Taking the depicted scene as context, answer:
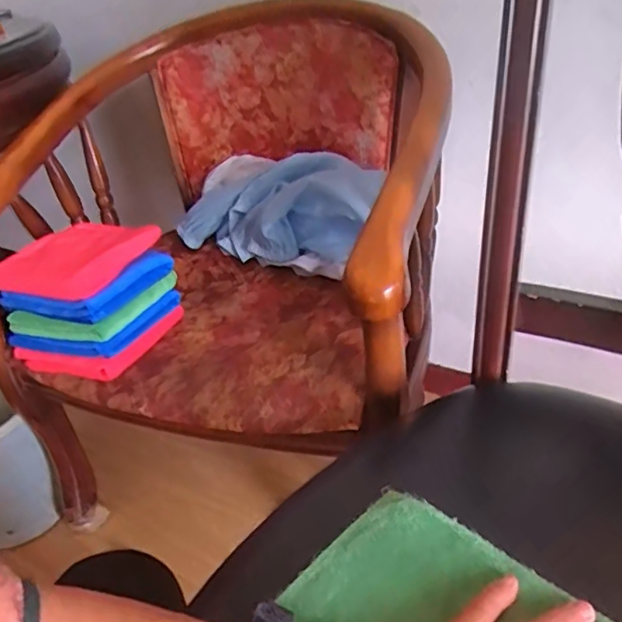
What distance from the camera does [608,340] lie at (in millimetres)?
528

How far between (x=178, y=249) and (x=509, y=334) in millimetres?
676

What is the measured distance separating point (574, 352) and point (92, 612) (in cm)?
97.3

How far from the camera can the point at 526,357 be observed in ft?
3.59

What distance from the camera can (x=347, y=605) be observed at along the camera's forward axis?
380mm

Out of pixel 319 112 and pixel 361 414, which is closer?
pixel 361 414

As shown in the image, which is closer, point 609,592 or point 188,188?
point 609,592

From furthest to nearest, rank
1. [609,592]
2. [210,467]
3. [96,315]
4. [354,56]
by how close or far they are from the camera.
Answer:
[210,467] > [354,56] > [96,315] > [609,592]

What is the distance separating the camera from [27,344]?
32.06 inches

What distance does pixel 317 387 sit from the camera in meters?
0.68

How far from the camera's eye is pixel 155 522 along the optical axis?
122.7 cm

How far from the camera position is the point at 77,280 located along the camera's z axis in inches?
28.76

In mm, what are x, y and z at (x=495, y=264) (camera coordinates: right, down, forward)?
(169, -43, 538)

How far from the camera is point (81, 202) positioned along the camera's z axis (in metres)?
1.04

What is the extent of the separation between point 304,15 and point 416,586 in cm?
82.7

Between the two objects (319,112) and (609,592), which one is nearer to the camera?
(609,592)

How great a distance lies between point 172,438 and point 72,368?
0.49 meters

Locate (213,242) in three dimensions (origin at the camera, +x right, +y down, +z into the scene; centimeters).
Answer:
(-17.6, -12.4, 106.5)

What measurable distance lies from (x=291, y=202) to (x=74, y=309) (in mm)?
343

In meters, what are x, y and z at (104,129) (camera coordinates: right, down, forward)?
(-0.368, -0.323, 1.047)

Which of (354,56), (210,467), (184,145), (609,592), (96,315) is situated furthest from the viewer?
(210,467)

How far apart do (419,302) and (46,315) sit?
48.6cm

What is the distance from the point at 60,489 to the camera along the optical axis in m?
1.10
